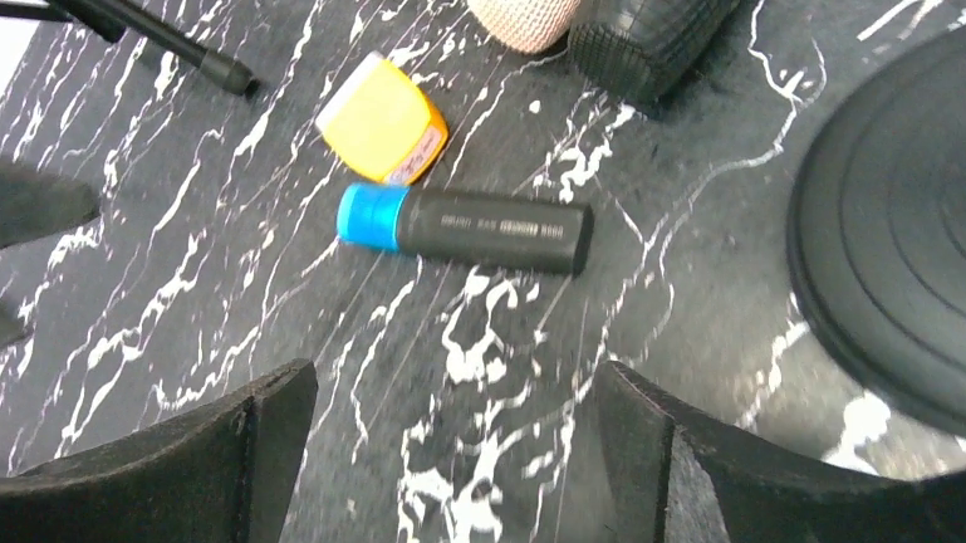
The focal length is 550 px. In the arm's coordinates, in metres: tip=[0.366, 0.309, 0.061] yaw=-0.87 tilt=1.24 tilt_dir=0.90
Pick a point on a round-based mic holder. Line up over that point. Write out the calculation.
Round-based mic holder: pixel (900, 233)
Where the gripper would land: (522, 394)
Offset right in the image ≈ 0.110 m
Offset up in the image ≈ 0.028 m
Image right, in the arm's axes = (cos(yaw), sin(yaw)) = (cos(-0.87), sin(-0.87)) = (0.645, -0.764)
Image up, in the arm's axes = (-sin(yaw), cos(yaw)) = (0.764, 0.645)
Move = offset right × image right + offset up × image up = 0.110 × (0.645, -0.764) + 0.028 × (0.764, 0.645) = (0.092, -0.066) m
New position = tip + move = (0.366, 0.309) + (0.092, -0.066) = (0.458, 0.243) m
Length of the move = √(0.092² + (-0.066)²) = 0.113 m
Lined up before moving (within 0.02 m)? 0.113 ≥ 0.02, so no
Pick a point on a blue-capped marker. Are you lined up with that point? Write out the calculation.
Blue-capped marker: pixel (481, 229)
Where the gripper would land: (522, 394)
Offset right in the image ≈ -0.008 m
Offset up in the image ≈ 0.058 m
Image right, in the arm's axes = (cos(yaw), sin(yaw)) = (cos(-0.87), sin(-0.87)) = (0.645, -0.764)
Image up, in the arm's axes = (-sin(yaw), cos(yaw)) = (0.764, 0.645)
Move = offset right × image right + offset up × image up = -0.008 × (0.645, -0.764) + 0.058 × (0.764, 0.645) = (0.039, 0.044) m
New position = tip + move = (0.366, 0.309) + (0.039, 0.044) = (0.405, 0.353) m
Length of the move = √(0.039² + 0.044²) = 0.059 m
Lined up (within 0.02 m)? 0.059 ≥ 0.02, so no
